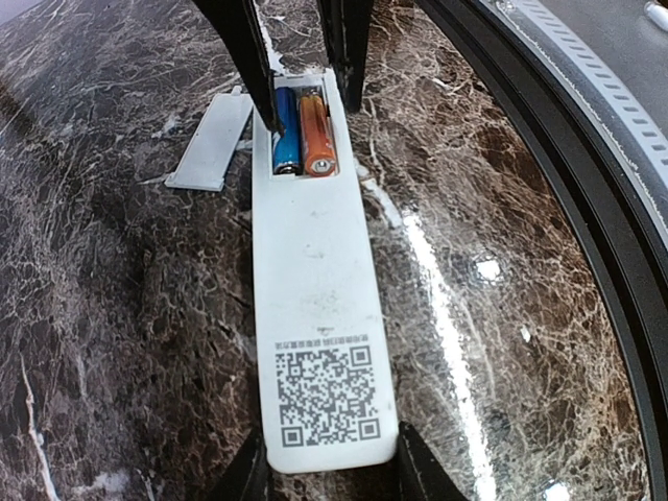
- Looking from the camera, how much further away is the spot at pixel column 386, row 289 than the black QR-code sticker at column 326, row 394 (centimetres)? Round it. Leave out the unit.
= 3
